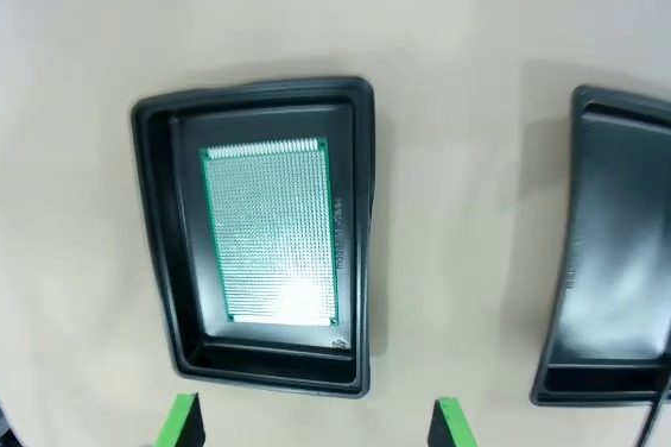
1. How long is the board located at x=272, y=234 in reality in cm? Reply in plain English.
The physical length of the board located at x=272, y=234 comes to roughly 12 cm.
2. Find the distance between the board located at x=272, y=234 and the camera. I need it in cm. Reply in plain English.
From the viewpoint of this photo, the board located at x=272, y=234 is 27 cm away.
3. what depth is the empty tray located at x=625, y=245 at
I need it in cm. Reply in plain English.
The empty tray located at x=625, y=245 sits 21 cm from the camera.
